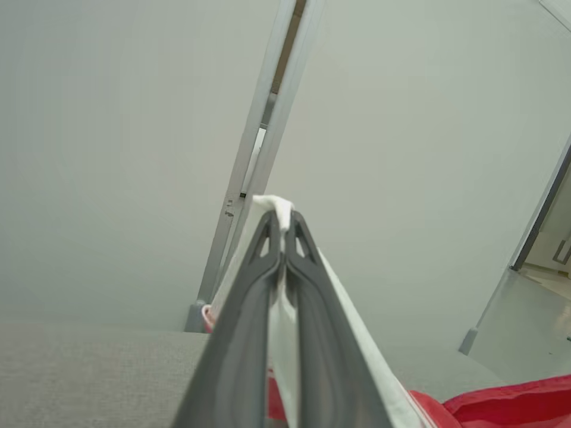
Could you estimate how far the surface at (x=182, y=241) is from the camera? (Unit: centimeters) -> 66.4
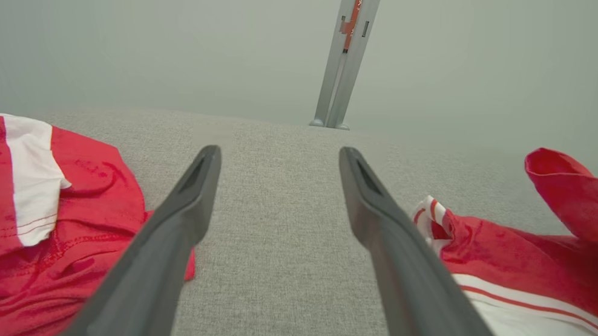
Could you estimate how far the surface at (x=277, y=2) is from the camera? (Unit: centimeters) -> 62.0
